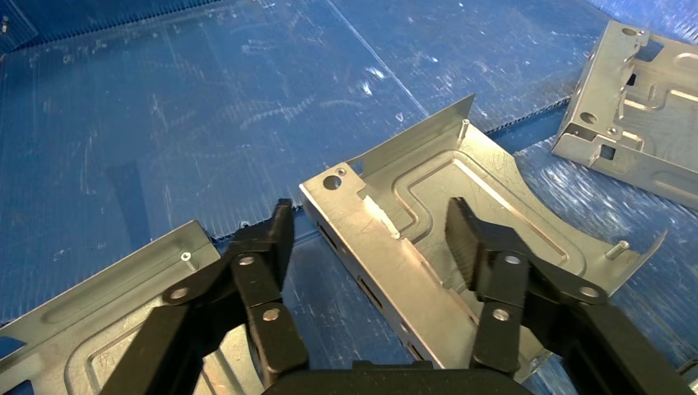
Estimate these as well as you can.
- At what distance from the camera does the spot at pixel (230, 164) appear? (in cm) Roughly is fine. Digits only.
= 19
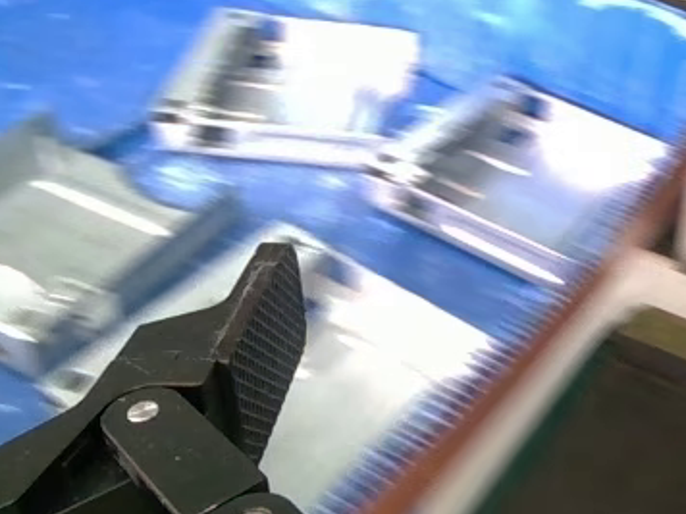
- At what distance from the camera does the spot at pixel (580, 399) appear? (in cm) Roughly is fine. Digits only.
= 58
